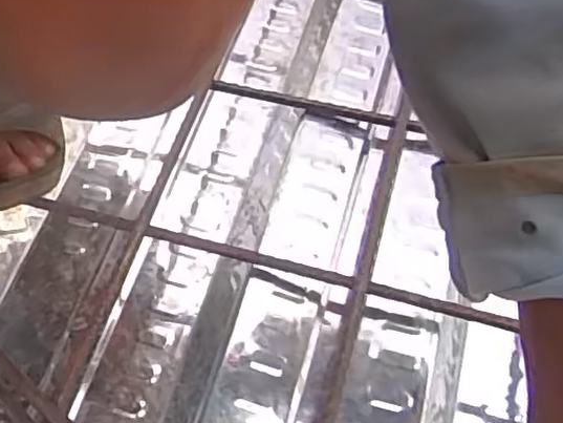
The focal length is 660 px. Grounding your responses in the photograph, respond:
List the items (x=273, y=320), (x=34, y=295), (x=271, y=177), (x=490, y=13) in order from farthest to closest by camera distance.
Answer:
(x=271, y=177)
(x=34, y=295)
(x=273, y=320)
(x=490, y=13)

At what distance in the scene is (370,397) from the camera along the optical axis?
0.401m

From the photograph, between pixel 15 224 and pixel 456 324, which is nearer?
pixel 456 324

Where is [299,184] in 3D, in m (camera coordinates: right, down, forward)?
(0.010, -0.018, 0.488)

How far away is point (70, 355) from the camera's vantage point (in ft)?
1.441

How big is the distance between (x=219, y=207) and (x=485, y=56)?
29.1 cm

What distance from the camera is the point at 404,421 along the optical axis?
1.285 feet

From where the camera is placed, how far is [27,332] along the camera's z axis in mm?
448

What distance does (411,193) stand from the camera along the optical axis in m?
0.506

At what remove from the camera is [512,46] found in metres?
0.272

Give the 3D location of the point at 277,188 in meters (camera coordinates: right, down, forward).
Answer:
(-0.005, -0.015, 0.485)

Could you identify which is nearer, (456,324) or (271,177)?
(456,324)

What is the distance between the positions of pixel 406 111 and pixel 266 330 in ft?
0.661

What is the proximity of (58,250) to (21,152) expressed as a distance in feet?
0.266

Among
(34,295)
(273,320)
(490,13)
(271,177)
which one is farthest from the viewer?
(271,177)

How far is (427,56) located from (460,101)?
0.89 inches

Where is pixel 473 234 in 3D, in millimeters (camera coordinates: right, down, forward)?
(80, 12, 302)

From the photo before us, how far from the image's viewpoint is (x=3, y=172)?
43.8cm

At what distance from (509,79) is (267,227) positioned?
0.719 ft

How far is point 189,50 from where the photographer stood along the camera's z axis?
0.169 m

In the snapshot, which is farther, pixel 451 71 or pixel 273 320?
pixel 273 320

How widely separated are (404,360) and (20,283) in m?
0.277

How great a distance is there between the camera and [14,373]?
13.46 inches
